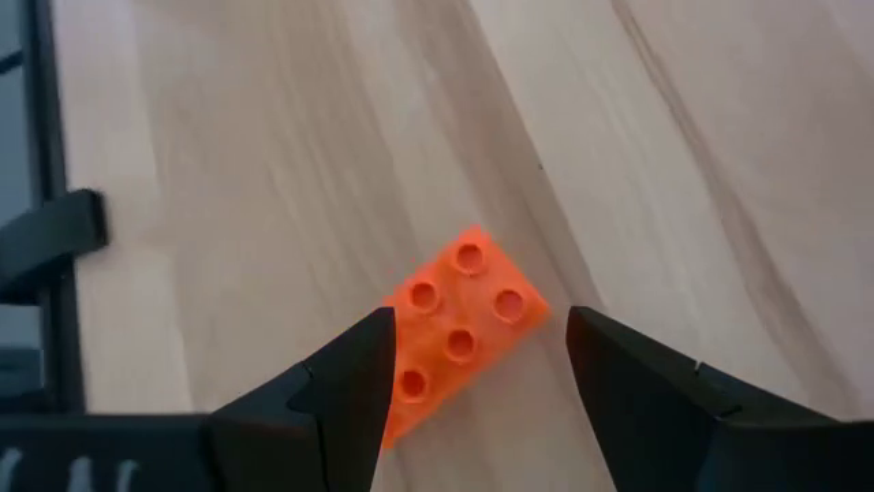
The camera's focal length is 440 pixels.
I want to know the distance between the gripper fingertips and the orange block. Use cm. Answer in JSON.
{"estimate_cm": 0.6}
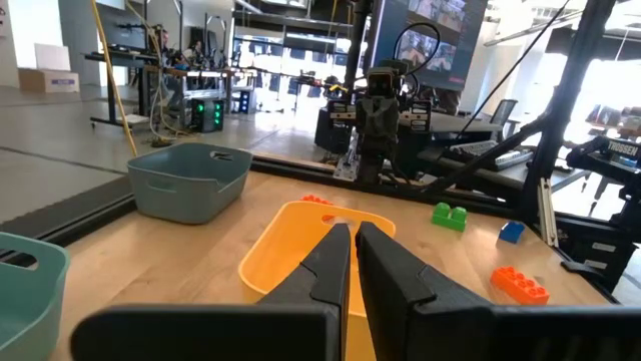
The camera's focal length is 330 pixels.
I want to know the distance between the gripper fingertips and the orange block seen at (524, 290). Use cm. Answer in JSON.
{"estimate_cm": 42.2}
